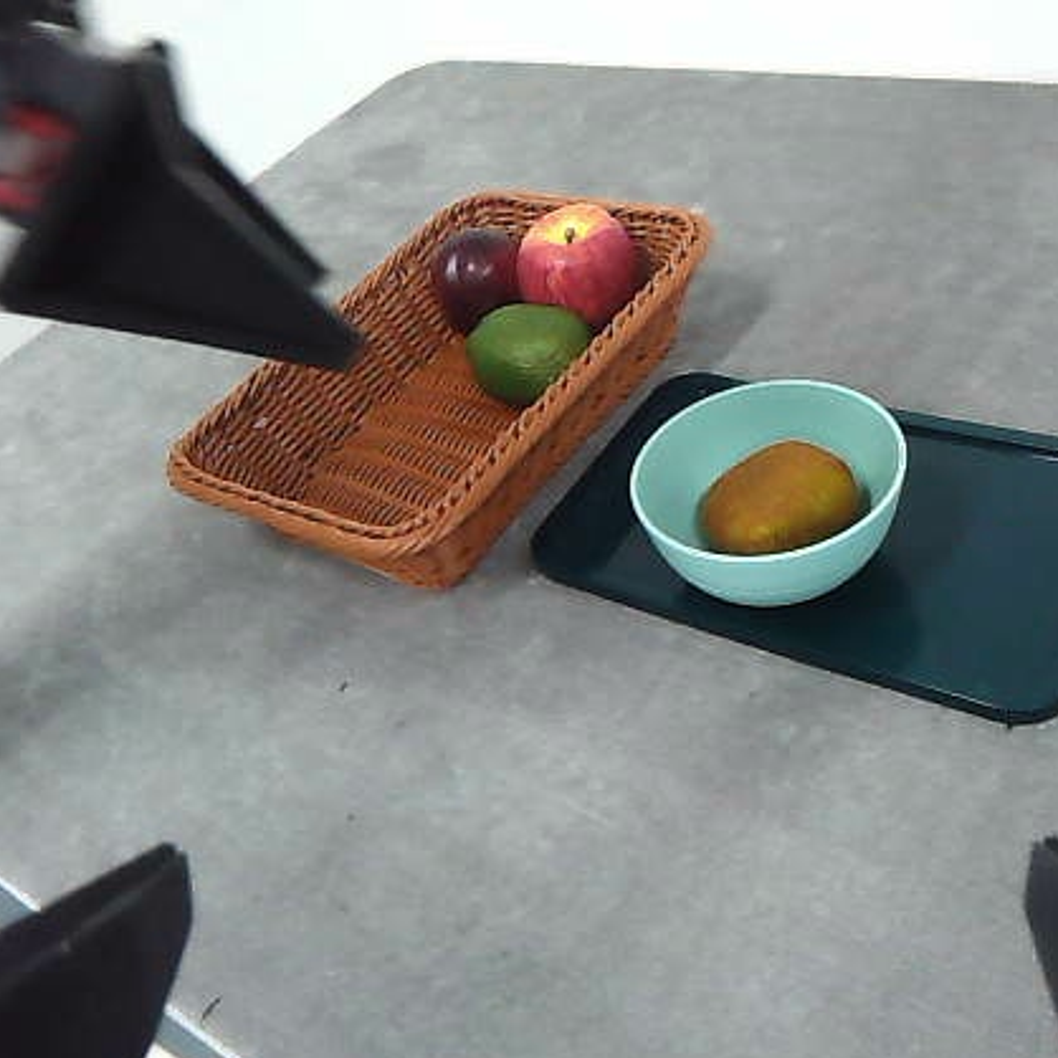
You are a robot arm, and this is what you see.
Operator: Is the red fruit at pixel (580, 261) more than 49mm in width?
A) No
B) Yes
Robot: B)
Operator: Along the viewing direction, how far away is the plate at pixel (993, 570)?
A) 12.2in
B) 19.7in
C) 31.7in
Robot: B)
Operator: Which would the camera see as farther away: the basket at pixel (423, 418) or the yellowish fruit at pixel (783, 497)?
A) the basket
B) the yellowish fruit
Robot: A)
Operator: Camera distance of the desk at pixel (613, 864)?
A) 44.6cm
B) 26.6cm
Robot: A)
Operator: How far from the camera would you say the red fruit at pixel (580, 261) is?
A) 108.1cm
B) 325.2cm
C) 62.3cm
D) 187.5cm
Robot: C)
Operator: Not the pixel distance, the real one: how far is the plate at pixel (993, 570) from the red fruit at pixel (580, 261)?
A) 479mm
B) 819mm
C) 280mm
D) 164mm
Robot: C)
